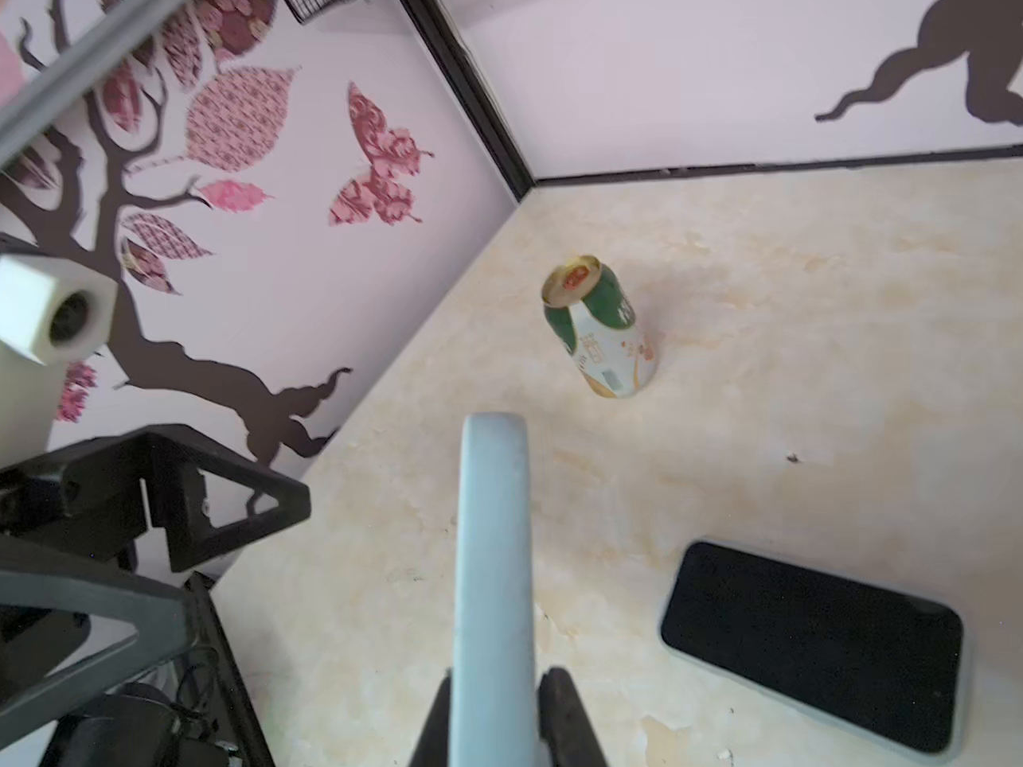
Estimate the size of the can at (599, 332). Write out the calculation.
Actual span ~ 12.1 cm
Edges: (563, 265), (632, 394)
Apparent span = sqrt((632 - 563)**2 + (394 - 265)**2) = 146 px
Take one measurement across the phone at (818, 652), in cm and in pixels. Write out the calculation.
Actual span ~ 7.0 cm
Edges: (801, 704), (843, 578)
Apparent span = sqrt((843 - 801)**2 + (704 - 578)**2) = 133 px
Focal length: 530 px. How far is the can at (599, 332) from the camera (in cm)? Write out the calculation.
Distance from the camera = focal length * actual span / apparent span = 530 * 12.1 / 146 = 43.9 cm
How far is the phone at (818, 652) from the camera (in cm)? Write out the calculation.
Distance from the camera = focal length * actual span / apparent span = 530 * 7.0 / 133 = 27.9 cm
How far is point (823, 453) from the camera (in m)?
0.365
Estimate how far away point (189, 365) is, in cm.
67.8
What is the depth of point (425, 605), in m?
0.478
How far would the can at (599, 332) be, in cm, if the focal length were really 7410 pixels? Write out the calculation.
Distance from the camera = focal length * actual span / apparent span = 7410 * 12.1 / 146 = 614.1 cm
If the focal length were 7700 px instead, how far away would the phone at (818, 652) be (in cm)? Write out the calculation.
Distance from the camera = focal length * actual span / apparent span = 7700 * 7.0 / 133 = 405.3 cm
